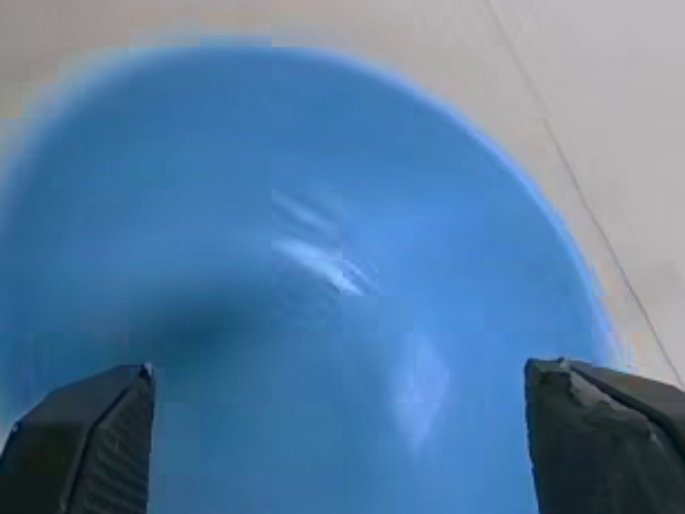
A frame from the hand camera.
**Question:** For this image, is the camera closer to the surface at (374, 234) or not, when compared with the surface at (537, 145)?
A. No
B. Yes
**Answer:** B

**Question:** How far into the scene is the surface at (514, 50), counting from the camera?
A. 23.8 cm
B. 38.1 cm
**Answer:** B

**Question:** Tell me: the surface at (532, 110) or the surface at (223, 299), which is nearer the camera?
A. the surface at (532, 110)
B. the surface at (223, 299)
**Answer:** B

